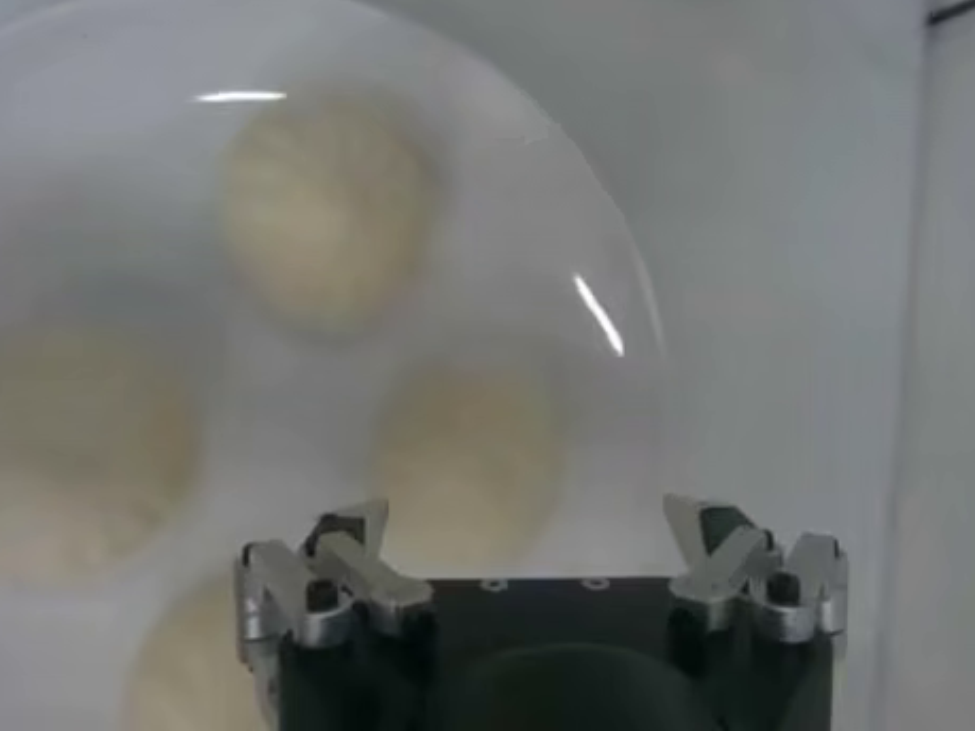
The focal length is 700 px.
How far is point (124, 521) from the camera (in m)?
0.236
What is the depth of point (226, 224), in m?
0.251
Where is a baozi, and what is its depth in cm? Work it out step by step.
Location: (466, 455)
Endpoints: (372, 466), (563, 466)
Size in pixels = 563 − 372 = 191 px
Actual size ≈ 8.2 cm
Depth = focal length × actual size / size in pixels = 700 × 8.2 / 191 = 30.1 cm
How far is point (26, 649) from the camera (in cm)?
22.6
